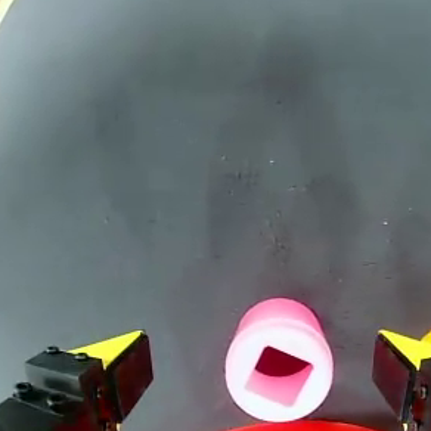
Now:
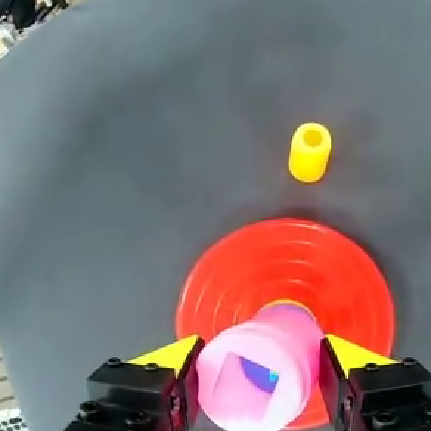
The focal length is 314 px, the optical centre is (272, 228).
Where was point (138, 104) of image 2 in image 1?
[209, 99]
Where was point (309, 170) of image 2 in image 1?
out of view
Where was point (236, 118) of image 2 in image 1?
[377, 225]
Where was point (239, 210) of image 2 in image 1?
hidden
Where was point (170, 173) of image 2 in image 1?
[222, 273]
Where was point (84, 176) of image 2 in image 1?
[79, 191]
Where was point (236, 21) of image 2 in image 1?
[421, 34]
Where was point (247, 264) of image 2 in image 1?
out of view
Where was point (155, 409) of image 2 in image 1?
on the gripper
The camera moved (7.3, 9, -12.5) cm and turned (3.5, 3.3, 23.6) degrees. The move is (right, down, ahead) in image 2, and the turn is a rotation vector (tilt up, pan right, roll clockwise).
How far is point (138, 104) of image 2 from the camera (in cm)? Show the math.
Same point in image 1: (209, 99)
Lens distortion: too large to triangulate
Depth by eye ≈ 28.8 cm
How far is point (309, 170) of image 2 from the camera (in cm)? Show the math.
Same point in image 1: out of view, so can't triangulate
Depth by eye ≈ 23.9 cm
